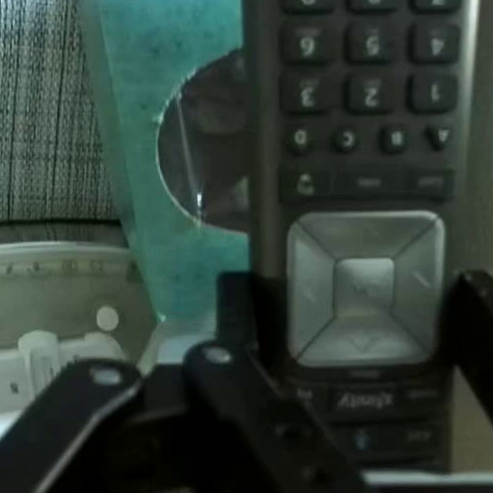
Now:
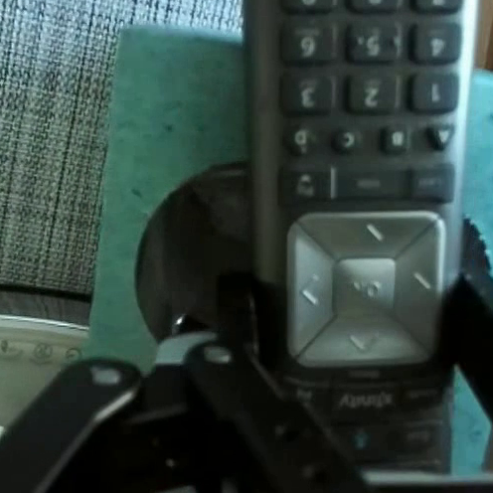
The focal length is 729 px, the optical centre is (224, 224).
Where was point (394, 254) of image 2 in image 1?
moved
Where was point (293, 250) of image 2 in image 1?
moved
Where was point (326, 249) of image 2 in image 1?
moved
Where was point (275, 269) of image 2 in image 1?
moved
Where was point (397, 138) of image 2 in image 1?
moved
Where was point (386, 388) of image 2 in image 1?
moved
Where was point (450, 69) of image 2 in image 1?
moved
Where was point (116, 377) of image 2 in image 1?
on the gripper
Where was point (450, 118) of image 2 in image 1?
moved
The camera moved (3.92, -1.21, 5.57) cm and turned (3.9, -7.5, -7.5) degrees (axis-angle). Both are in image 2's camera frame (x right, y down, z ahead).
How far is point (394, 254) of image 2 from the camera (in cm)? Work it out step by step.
Same point in image 1: it moved, so can't triangulate
Depth: about 14.8 cm
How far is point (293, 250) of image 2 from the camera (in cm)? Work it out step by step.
Same point in image 1: it moved, so can't triangulate
Depth: about 14.8 cm
